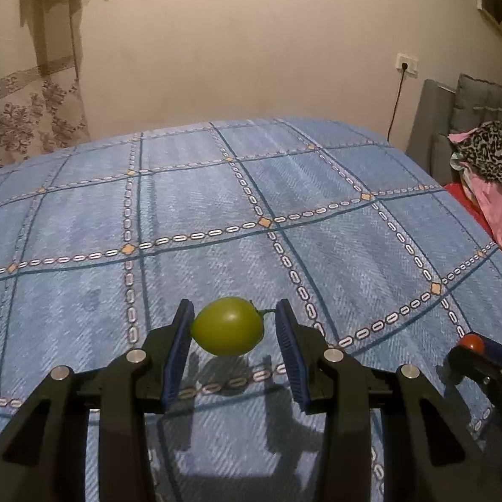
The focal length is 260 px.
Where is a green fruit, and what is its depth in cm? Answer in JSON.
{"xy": [229, 326], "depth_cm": 10.4}
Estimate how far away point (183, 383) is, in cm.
14.0
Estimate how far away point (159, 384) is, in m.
0.07
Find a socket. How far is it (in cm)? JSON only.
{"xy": [401, 58], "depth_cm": 87.3}
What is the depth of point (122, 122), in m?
0.92
